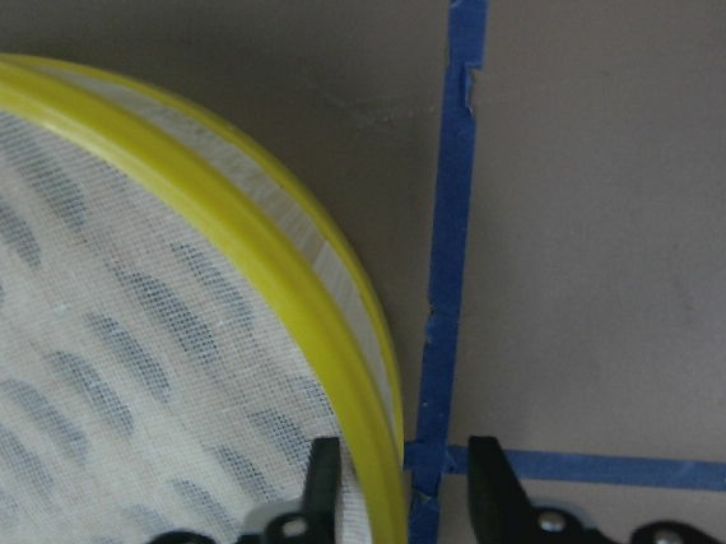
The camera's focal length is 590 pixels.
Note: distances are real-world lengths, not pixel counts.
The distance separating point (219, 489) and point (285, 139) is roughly 9.9 centimeters.
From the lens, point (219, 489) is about 16.5 centimeters away.
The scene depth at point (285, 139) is 16.4 centimeters.
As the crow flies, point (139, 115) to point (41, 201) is 5.1 centimeters.
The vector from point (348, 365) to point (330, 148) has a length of 7.2 centimeters.
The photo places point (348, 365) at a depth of 11.6 centimeters.
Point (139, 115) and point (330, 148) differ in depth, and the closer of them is point (139, 115).
